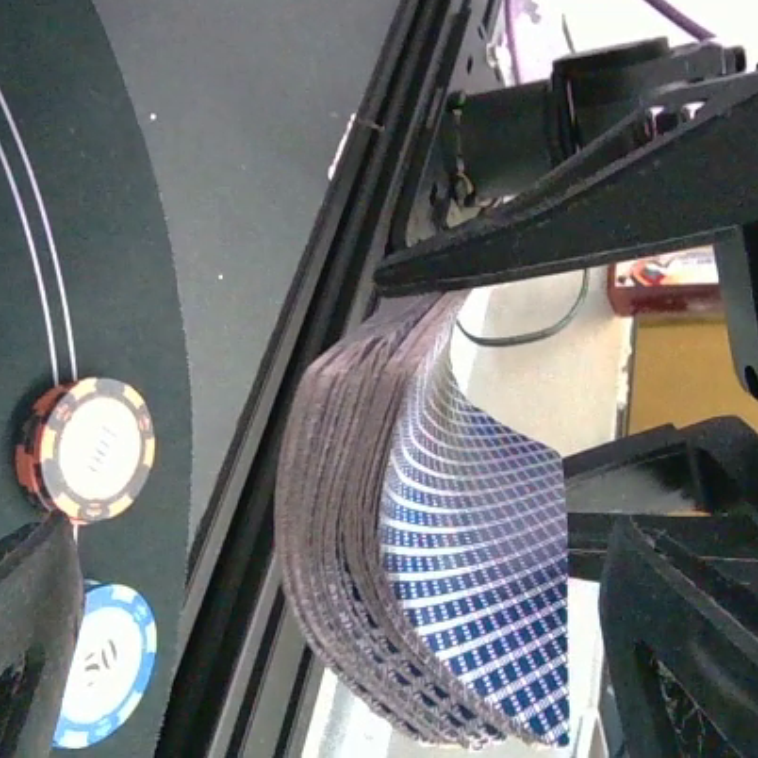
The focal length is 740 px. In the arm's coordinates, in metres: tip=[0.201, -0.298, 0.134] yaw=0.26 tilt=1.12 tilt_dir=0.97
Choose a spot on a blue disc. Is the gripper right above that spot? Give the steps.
Blue disc: pixel (115, 643)
Where the gripper would land: (343, 566)
Offset right in the image ~ 0.059 m, after correcting for the viewing angle (in raw pixels, the point is left of the landing spot)
Offset up in the image ~ -0.038 m
Image right, in the arm's axes = (cos(yaw), sin(yaw)) = (cos(0.26), sin(0.26)) = (0.966, 0.257)
Image up, in the arm's axes = (-sin(yaw), cos(yaw)) = (-0.257, 0.966)
Move = offset right * image right + offset up * image up = 0.059 * (0.966, 0.257) + (-0.038) * (-0.257, 0.966) = (0.067, -0.022) m
Goal = tip + move = (0.201, -0.298) + (0.067, -0.022) = (0.268, -0.320) m
Length of the move = sqrt(0.067**2 + (-0.022)**2) = 0.071 m
Lined up (within 0.02 m)? 0.071 >= 0.02, so no
